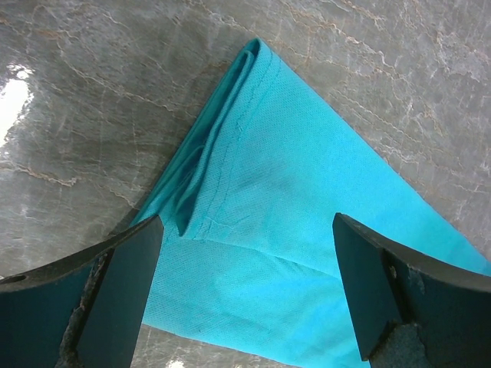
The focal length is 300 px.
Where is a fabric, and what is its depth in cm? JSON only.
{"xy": [253, 188], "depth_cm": 19.3}
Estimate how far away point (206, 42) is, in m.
0.175
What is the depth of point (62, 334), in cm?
7.1
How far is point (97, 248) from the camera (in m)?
0.100
